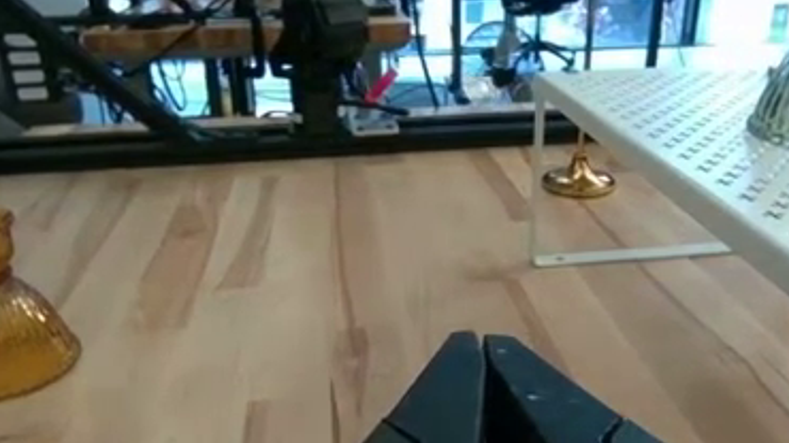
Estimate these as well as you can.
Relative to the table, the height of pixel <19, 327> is 1.3 in.
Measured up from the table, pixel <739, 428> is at 0.0 in.
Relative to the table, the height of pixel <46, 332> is 1.0 in.
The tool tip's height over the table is 6.7 in.
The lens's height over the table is 9.2 in.
